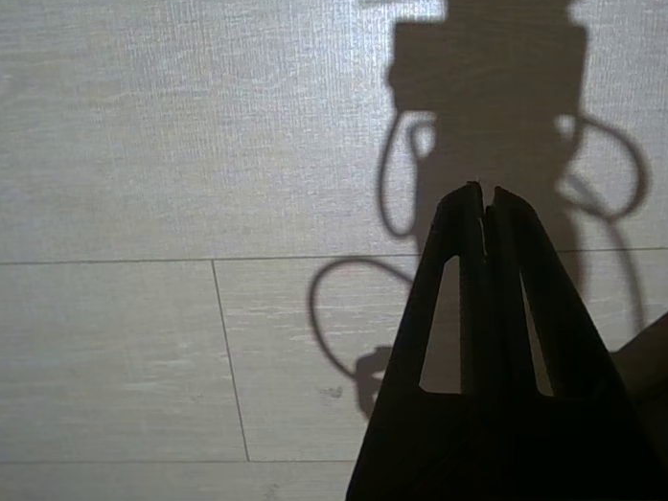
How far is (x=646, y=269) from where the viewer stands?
45.3cm

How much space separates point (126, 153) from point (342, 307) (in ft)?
0.647

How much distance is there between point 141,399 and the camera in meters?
0.571

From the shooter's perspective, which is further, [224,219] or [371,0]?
[224,219]

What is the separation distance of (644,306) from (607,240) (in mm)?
66

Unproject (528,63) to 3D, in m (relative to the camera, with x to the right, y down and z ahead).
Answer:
(0.133, -0.128, 0.410)

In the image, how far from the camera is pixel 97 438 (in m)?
0.596

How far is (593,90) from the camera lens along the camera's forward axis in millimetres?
409

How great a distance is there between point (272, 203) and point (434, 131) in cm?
13.3

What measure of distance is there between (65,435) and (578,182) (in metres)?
0.494

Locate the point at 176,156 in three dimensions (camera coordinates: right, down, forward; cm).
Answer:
(-11.2, -6.9, 47.7)

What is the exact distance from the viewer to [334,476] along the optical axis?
573 millimetres

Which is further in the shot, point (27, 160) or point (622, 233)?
point (27, 160)

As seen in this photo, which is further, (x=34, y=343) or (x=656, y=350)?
(x=34, y=343)

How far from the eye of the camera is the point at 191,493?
606 millimetres

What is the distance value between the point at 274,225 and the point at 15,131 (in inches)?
7.77

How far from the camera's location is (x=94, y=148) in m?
0.485

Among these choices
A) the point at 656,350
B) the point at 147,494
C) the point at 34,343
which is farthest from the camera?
the point at 147,494

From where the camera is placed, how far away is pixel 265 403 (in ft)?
1.816

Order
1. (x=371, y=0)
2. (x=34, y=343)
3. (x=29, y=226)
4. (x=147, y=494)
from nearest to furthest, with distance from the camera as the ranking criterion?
(x=371, y=0), (x=29, y=226), (x=34, y=343), (x=147, y=494)

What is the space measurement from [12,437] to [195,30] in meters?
0.408

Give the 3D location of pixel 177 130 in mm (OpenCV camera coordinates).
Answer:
(-110, -87, 469)

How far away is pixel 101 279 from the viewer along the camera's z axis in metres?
0.529
